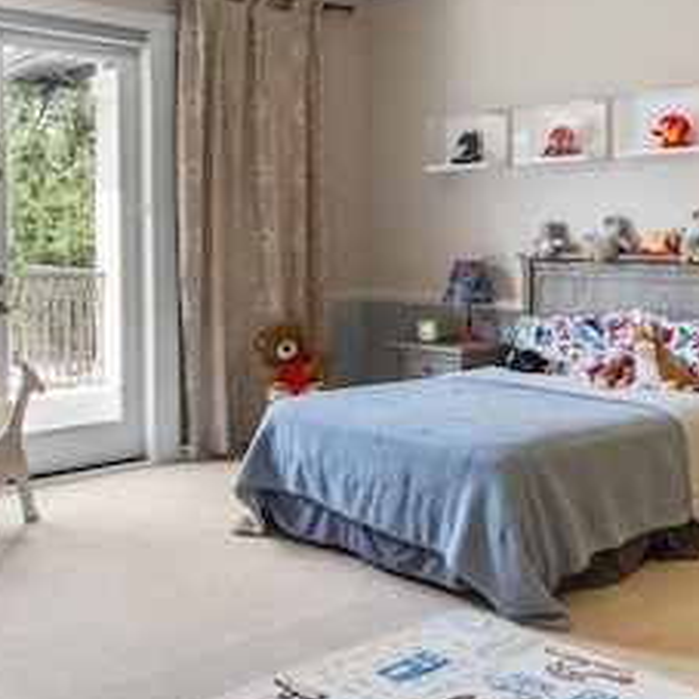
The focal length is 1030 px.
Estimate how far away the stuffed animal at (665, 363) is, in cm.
435.5
